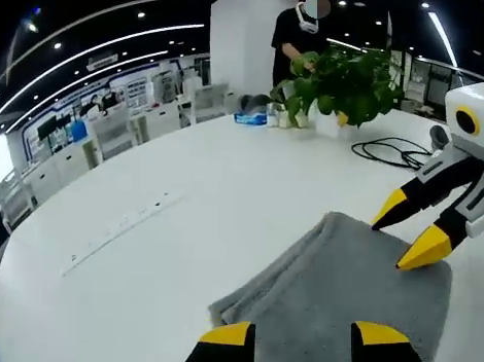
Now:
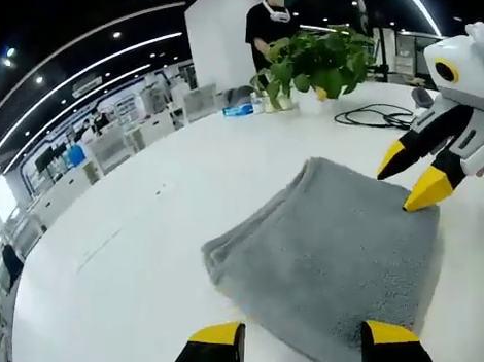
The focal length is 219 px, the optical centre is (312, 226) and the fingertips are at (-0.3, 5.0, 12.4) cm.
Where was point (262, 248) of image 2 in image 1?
[277, 309]
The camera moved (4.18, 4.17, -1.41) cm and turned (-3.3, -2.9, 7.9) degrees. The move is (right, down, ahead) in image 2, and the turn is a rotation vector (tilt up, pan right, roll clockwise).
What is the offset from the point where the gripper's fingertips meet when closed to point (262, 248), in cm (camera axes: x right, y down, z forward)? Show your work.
Same point in image 1: (277, 309)
Lens distortion: too large to triangulate
Estimated depth: about 19.1 cm
Right of the camera = (x - centre x) * depth / focal length = (262 - 312) * 19.1 / 219 = -4.4 cm
Down from the camera = (y - centre y) * depth / focal length = (248 - 226) * 19.1 / 219 = 1.9 cm
Offset = (right, down, depth) - fingertips = (-4.4, 1.9, 19.1) - (-0.3, 5.0, 12.4) = (-4.1, -3.1, 6.7) cm
Is that point where the fingertips would close? no
